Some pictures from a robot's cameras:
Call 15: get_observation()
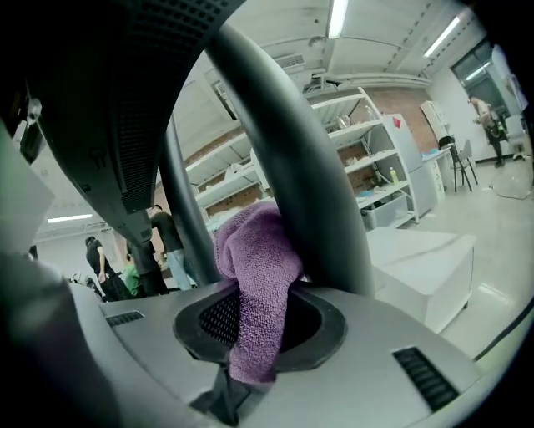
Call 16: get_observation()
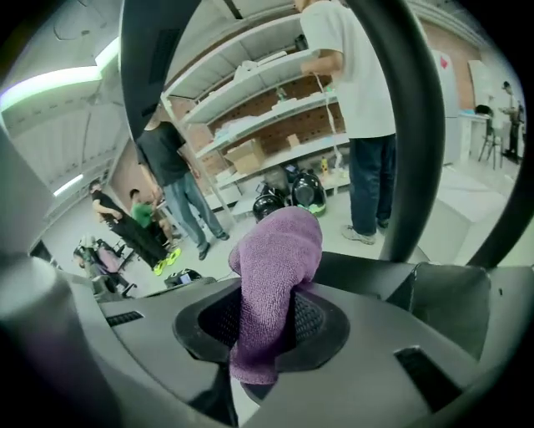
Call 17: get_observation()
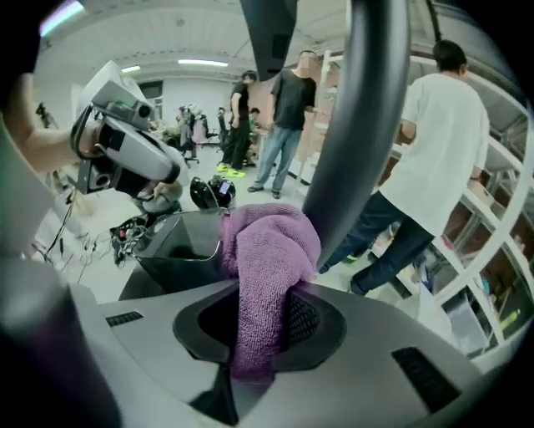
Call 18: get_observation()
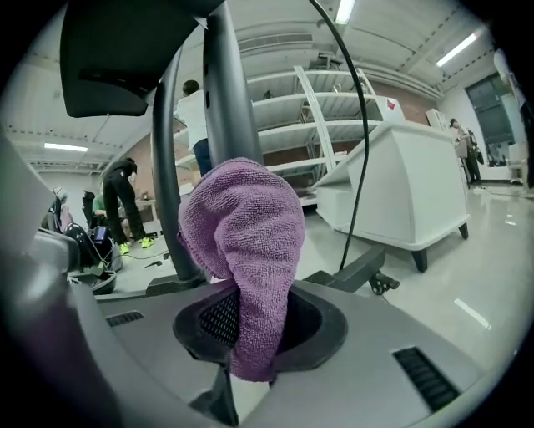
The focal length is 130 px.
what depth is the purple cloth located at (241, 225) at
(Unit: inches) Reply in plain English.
The camera is 3.4 in from the purple cloth located at (241, 225).
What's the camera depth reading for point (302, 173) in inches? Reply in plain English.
The depth is 74.0 in.
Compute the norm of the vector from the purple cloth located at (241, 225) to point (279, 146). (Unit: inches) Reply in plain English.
It comes to 75.9 in.
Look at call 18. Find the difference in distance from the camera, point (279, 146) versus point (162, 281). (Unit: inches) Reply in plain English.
Close to 58.8 in.
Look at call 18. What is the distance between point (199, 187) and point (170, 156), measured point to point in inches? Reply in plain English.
8.1 in or so.
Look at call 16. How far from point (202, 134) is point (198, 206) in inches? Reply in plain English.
roughly 50.4 in
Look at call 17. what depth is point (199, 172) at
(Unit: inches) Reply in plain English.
The depth is 82.3 in.
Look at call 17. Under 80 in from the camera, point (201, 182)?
Yes.
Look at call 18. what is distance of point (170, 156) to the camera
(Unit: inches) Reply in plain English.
It's 8.2 in away.
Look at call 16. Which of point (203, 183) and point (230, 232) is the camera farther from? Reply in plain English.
That's point (203, 183).
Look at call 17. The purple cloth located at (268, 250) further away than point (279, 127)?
No.
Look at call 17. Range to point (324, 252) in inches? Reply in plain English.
It's about 4.2 in away.
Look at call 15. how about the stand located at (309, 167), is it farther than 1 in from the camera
Yes.
